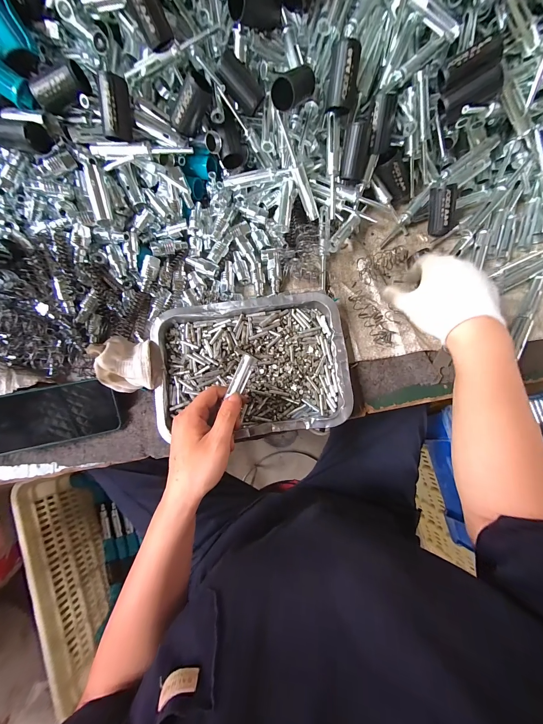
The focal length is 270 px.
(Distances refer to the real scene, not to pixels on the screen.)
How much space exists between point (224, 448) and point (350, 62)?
0.48 meters

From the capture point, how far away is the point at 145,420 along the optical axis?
372mm

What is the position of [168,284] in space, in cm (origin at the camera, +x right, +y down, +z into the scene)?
(-15.3, -11.5, 39.3)

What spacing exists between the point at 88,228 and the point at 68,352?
0.17 m

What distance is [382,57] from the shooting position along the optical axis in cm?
36.9

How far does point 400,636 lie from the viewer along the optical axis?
18.8cm

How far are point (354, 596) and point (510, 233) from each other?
526mm

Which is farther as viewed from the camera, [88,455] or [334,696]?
[88,455]

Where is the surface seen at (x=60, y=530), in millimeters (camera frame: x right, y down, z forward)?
(-581, 465, 730)

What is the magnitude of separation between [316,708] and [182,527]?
163mm

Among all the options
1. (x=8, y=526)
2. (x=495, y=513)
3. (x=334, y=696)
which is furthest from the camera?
(x=8, y=526)

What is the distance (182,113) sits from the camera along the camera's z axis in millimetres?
347

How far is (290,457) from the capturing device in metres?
0.93

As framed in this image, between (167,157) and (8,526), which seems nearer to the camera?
(167,157)

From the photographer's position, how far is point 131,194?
0.37m

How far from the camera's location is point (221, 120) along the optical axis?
14.23 inches

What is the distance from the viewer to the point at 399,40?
353mm

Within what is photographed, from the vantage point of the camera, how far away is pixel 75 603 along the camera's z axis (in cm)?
69.7

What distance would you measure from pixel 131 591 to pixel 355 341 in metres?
0.39

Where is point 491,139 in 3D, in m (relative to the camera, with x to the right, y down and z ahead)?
(0.327, -0.332, 0.395)

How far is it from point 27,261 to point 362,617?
515mm

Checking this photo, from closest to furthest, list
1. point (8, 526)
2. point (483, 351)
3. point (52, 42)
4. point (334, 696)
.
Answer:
point (334, 696), point (483, 351), point (52, 42), point (8, 526)

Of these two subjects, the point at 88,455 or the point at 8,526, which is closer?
the point at 88,455
